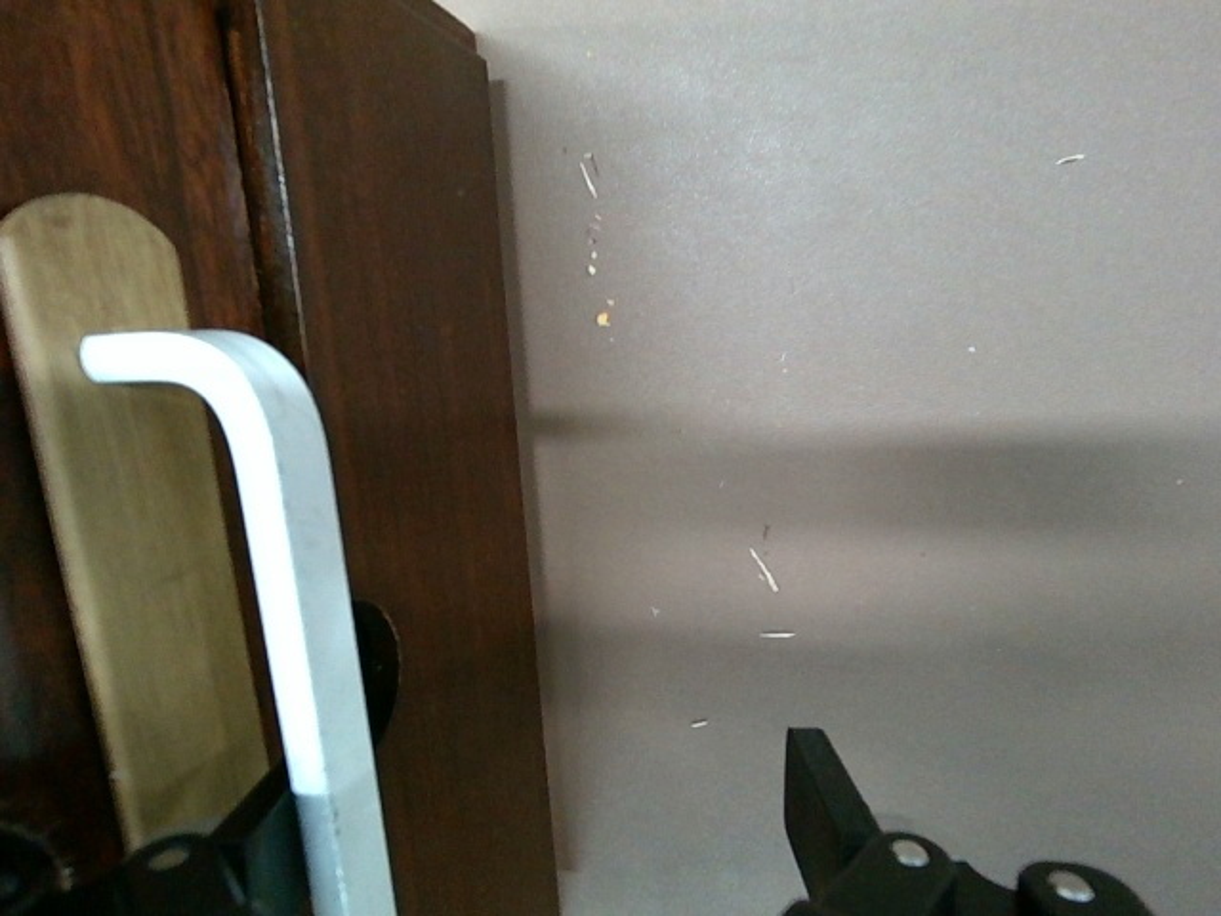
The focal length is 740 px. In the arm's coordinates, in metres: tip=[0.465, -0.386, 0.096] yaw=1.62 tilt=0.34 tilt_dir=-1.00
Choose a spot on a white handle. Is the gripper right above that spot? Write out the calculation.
White handle: pixel (260, 401)
Spot straight below the gripper: (672, 572)
Gap right in the picture ≈ -0.026 m
Gap up in the picture ≈ 0.084 m
Picture right, in the arm's axes = (cos(yaw), sin(yaw)) = (cos(1.62), sin(1.62)) = (-0.049, 0.999)
Picture up, in the arm's axes = (-sin(yaw), cos(yaw)) = (-0.999, -0.049)
Move = gap right × picture right + gap up × picture up = -0.026 × (-0.049, 0.999) + 0.084 × (-0.999, -0.049) = (-0.083, -0.030) m
Target = tip + move = (0.465, -0.386) + (-0.083, -0.030) = (0.382, -0.416) m
Length of the move = √((-0.083)² + (-0.030)²) = 0.088 m
Lined up (within 0.02 m)? 0.088 ≥ 0.02, so no
